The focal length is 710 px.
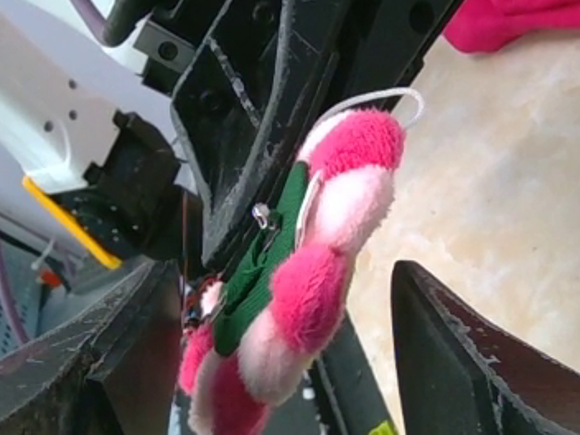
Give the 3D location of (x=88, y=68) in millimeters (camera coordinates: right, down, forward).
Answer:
(-230, -170, 805)

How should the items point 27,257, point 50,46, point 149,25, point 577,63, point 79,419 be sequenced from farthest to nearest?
point 27,257
point 50,46
point 577,63
point 149,25
point 79,419

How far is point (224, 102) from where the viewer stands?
20.5 cm

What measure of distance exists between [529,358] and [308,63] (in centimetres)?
9.2

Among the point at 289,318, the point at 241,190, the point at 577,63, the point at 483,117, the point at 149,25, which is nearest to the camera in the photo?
the point at 289,318

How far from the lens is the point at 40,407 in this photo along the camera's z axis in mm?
75

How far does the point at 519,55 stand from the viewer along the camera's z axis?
42.2 cm

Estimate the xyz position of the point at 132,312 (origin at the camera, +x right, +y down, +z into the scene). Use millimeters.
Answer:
(-24, 14, 111)

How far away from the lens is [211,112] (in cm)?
20.4

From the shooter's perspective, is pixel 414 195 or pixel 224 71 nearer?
pixel 224 71

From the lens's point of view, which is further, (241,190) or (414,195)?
(414,195)

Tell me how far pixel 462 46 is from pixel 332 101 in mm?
307

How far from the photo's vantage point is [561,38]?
39.8 cm

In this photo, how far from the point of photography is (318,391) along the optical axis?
414mm

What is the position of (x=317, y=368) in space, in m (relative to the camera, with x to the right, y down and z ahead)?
(0.016, 0.089, 0.432)

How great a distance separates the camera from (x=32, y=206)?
0.857 meters

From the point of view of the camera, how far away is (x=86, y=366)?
0.090 meters

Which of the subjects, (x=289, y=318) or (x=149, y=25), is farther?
(x=149, y=25)

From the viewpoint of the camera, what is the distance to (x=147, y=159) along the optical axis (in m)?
0.518

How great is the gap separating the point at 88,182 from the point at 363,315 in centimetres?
20.6

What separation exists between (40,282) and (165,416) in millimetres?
856

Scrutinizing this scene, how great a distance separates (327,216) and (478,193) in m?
0.290

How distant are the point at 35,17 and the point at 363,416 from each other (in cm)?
58.7
